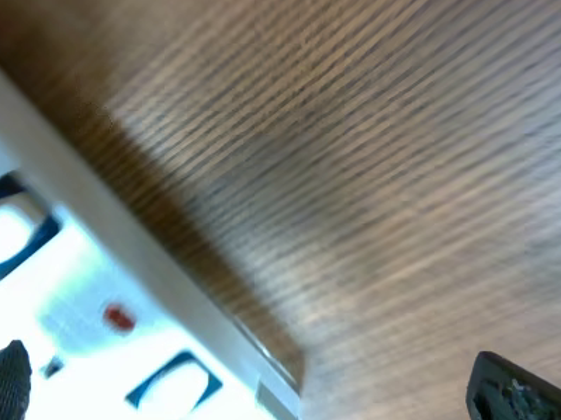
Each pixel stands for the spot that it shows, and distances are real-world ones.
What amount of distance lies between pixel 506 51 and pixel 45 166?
0.305ft

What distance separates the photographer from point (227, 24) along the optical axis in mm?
88

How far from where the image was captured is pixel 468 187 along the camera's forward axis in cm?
10.2

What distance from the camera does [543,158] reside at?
0.323 ft

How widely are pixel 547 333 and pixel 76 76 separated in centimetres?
12.9

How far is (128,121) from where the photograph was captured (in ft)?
0.32

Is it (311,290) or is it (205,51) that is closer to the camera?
(205,51)

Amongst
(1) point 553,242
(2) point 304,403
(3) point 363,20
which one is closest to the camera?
(3) point 363,20

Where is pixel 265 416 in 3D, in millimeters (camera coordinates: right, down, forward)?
(-4, 51, 113)

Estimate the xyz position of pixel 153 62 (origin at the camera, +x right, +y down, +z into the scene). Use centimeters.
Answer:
(-2.6, -3.0, 9.2)

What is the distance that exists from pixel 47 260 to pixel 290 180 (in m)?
0.06

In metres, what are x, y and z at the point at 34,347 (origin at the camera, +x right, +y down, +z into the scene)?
(-0.056, 0.032, 0.101)

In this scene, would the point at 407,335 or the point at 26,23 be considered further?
the point at 407,335

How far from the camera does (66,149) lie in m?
0.10

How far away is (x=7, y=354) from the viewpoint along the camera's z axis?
84 millimetres

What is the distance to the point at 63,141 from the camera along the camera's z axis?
0.324ft

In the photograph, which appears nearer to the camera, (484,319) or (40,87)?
(40,87)

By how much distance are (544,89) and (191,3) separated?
7.1 centimetres

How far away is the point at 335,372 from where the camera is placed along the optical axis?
0.427 ft

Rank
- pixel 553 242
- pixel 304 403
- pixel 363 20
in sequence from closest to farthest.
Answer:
1. pixel 363 20
2. pixel 553 242
3. pixel 304 403

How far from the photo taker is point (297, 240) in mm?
110

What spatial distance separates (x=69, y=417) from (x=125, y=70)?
0.09 metres

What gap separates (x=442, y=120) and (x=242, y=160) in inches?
1.68
